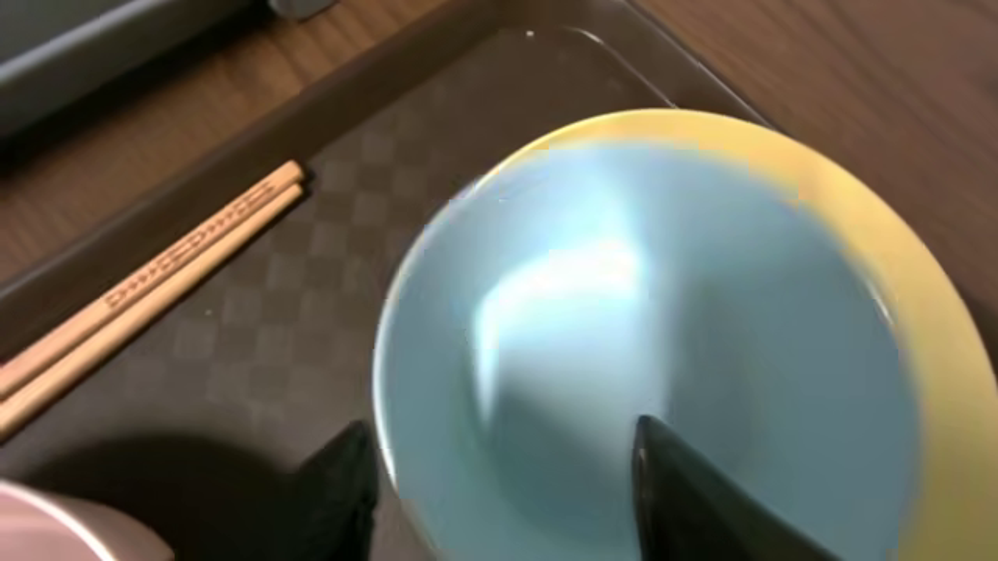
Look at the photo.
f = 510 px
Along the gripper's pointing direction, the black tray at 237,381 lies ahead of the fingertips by 0.059 m.
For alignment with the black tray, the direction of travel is left.
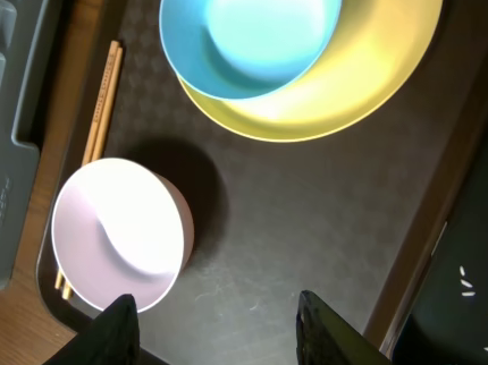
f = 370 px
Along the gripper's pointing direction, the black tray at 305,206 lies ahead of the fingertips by 0.172 m.
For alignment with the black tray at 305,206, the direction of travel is right.
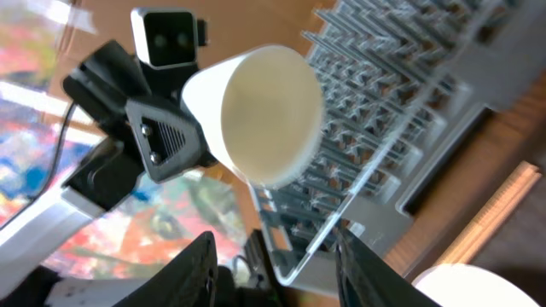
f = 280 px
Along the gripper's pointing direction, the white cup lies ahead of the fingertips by 0.070 m.
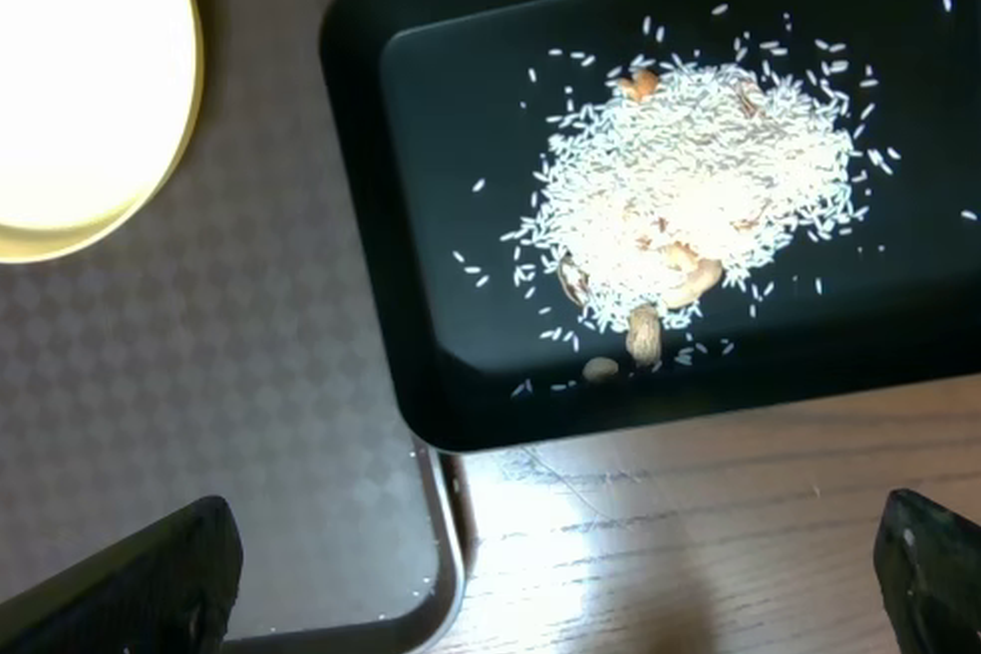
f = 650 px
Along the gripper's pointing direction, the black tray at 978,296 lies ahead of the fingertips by 0.183 m.
